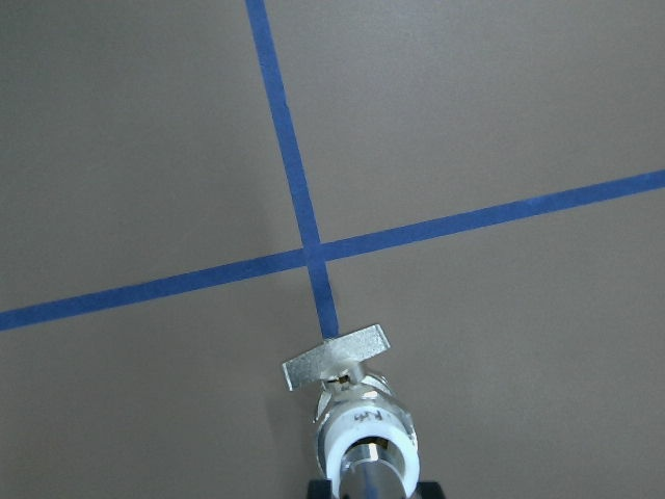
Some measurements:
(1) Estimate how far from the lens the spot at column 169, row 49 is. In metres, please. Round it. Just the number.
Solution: 0.26
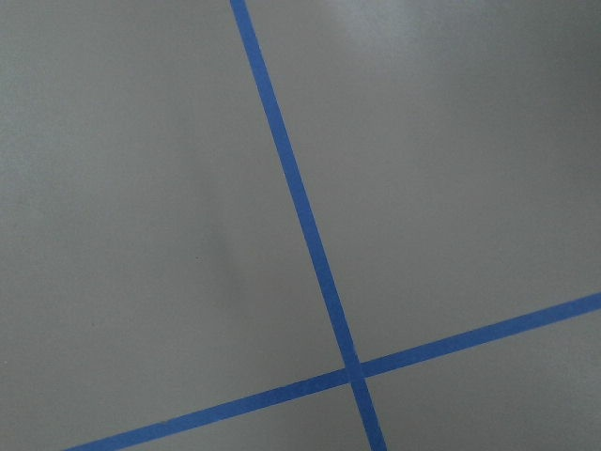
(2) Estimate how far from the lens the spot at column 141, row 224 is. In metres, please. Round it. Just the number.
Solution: 0.31
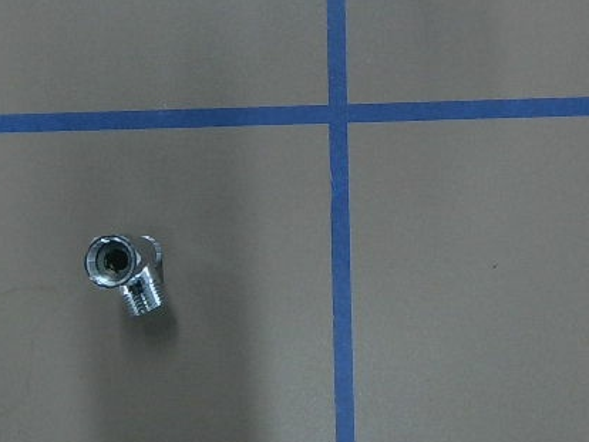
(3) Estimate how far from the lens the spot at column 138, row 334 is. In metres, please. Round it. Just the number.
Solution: 0.36
